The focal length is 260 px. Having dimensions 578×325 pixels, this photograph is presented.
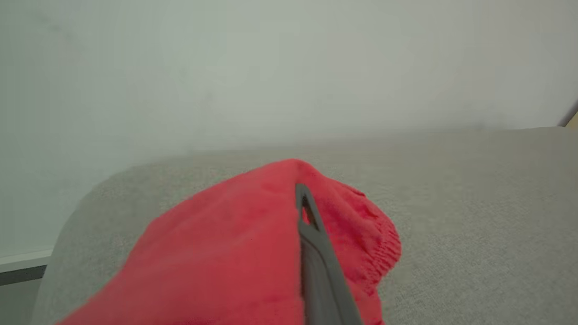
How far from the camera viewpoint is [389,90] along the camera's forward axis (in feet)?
1.456

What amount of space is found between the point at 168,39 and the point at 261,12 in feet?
0.370

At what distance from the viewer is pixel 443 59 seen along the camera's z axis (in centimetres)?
44.2

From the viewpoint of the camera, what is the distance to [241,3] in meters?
0.304

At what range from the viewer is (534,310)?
147 mm

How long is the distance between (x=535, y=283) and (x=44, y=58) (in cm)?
48.4

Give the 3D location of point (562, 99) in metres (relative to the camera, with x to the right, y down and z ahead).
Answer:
(0.726, -0.170, 0.644)

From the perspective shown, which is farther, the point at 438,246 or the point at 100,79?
the point at 100,79

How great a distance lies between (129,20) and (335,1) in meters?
0.243

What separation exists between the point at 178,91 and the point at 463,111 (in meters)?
0.551

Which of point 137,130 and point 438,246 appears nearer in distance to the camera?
point 438,246

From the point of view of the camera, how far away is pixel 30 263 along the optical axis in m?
0.404

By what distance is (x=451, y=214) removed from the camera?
0.688 feet

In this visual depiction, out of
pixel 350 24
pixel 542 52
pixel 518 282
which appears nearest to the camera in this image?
pixel 518 282

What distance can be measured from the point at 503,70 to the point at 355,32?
36.2cm

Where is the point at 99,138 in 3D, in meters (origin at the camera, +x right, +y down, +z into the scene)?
(-0.247, -0.031, 0.335)

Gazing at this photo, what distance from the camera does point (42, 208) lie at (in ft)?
1.181

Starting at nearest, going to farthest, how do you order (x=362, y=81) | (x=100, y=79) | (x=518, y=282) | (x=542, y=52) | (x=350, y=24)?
(x=518, y=282), (x=100, y=79), (x=350, y=24), (x=362, y=81), (x=542, y=52)

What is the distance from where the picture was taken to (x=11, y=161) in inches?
12.26

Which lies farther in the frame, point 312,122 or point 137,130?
point 312,122

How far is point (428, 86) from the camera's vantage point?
1.534 ft

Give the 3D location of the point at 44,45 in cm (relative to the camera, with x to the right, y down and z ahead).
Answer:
(-25.4, -12.2, 26.4)

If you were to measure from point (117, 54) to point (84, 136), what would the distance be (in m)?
0.117
